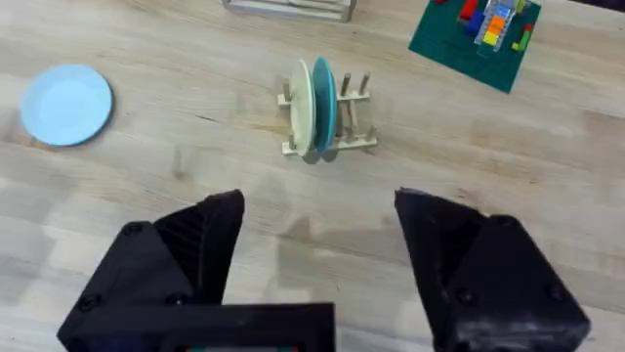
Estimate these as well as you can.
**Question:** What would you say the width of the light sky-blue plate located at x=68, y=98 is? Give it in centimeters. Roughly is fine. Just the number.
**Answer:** 12

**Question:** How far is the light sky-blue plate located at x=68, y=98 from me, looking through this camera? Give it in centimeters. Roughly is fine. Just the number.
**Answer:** 48

